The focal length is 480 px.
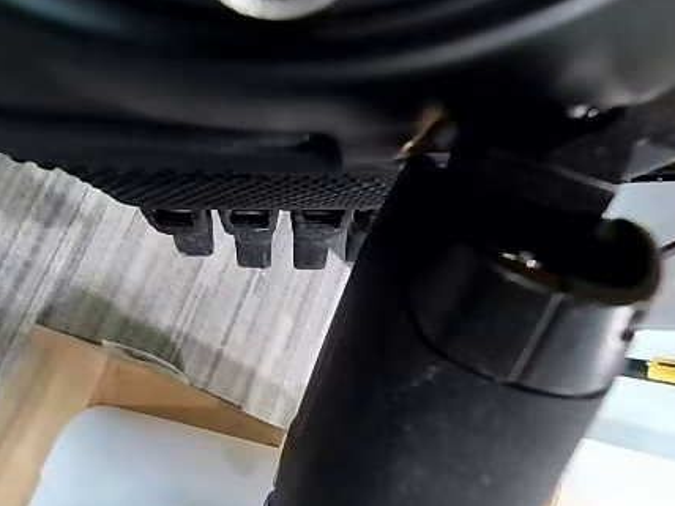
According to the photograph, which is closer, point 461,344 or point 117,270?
point 461,344

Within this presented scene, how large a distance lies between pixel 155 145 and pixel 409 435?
53 millimetres

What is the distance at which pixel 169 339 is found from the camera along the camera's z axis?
71.8cm

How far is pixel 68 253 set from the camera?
0.597 meters

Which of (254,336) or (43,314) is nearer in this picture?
(43,314)

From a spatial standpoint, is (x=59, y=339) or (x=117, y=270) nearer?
(x=59, y=339)

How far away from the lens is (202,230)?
151mm

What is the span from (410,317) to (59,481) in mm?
462

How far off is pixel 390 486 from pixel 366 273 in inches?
1.29

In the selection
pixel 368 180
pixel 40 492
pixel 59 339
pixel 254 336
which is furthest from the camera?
pixel 254 336

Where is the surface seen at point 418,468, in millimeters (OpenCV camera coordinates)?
(12, 32, 69)

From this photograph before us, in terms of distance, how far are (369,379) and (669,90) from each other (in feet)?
0.159

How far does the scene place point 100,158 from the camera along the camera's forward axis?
64 millimetres

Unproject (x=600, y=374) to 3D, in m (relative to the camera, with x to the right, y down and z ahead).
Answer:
(0.033, 0.016, 0.063)

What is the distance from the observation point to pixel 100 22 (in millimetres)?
47

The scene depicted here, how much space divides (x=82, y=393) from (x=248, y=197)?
45.7cm

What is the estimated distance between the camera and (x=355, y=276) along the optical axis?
0.070 metres

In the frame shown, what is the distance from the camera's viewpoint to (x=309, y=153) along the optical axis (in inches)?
2.49

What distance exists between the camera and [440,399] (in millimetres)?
65

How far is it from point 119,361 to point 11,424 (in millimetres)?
159

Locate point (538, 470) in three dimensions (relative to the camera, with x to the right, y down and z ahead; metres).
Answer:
(0.028, 0.031, 0.069)

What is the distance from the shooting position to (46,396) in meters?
0.477

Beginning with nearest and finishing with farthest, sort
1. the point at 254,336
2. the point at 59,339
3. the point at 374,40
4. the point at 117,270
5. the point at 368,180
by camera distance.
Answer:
the point at 374,40, the point at 368,180, the point at 59,339, the point at 117,270, the point at 254,336
